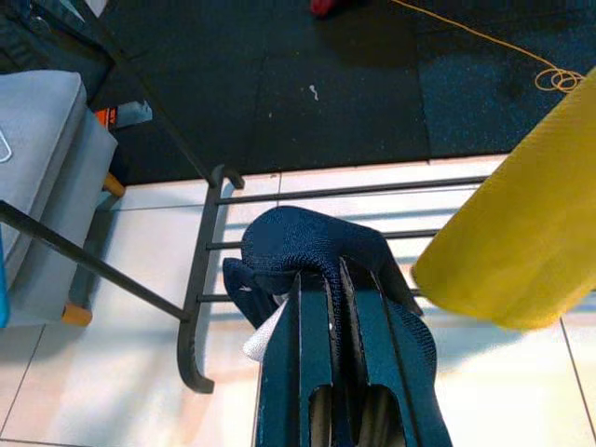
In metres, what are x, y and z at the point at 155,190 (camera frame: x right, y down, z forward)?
(-0.396, -0.082, 1.049)

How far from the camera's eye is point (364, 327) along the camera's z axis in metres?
0.076

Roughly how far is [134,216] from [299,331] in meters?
1.040

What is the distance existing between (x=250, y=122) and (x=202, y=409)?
74.1 centimetres

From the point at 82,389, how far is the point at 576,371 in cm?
96.9

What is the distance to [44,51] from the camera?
1.156m

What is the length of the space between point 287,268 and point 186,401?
770mm

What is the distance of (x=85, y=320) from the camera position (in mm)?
876

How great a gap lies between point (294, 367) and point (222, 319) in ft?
2.629

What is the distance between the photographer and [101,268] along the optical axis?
49.4 cm

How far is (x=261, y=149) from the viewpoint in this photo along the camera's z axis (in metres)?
1.026

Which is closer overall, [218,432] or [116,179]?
[218,432]

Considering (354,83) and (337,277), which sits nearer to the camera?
(337,277)

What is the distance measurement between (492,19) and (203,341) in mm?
1164

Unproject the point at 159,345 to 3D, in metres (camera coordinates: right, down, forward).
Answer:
(-0.304, 0.275, 0.832)

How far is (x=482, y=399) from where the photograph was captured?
0.664 meters

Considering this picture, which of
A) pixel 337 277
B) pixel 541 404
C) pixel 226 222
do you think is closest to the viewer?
pixel 337 277

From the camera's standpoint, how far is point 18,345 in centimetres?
90.5

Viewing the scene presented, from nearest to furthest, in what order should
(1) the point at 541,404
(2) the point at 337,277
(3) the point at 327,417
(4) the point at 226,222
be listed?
1. (3) the point at 327,417
2. (2) the point at 337,277
3. (1) the point at 541,404
4. (4) the point at 226,222

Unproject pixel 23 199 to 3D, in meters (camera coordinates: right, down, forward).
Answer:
(-0.477, -0.036, 0.657)

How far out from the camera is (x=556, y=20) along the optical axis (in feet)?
3.388

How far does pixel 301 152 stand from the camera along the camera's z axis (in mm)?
991

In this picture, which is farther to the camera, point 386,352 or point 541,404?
point 541,404
